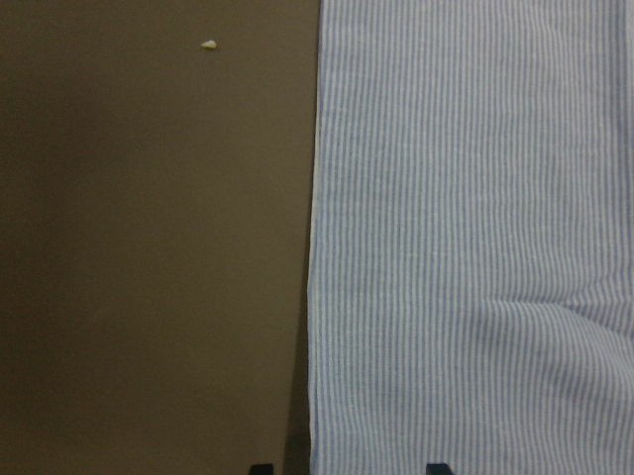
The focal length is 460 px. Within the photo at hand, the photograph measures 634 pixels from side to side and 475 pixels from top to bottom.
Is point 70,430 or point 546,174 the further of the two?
point 546,174

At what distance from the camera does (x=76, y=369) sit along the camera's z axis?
157 mm

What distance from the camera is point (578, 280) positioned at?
18.3cm

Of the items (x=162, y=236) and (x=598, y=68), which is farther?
(x=598, y=68)

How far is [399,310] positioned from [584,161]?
0.335ft

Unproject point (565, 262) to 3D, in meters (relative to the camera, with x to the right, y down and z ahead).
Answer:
(0.099, 0.009, 0.184)

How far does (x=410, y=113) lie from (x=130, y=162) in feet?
0.362

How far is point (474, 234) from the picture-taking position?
180mm

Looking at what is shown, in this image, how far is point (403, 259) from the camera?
17.7 cm

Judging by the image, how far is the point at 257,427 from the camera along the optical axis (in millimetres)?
162

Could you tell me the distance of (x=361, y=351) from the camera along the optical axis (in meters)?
0.170

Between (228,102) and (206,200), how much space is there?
0.130 feet

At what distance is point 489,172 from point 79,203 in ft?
0.515

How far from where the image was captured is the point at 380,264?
17.6 centimetres

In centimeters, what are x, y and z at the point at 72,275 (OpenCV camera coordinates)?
(-8.6, 1.2, 16.2)

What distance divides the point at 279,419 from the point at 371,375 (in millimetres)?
36

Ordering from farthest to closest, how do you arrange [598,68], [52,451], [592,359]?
[598,68] > [592,359] > [52,451]

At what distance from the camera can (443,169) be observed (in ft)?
0.601

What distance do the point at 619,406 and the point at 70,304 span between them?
0.204 meters

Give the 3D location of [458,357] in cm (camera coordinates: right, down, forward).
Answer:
(5.3, 4.4, 17.3)

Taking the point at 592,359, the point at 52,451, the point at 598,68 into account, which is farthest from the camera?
the point at 598,68

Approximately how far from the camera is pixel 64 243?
0.535 ft

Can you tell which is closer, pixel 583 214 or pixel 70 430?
pixel 70 430
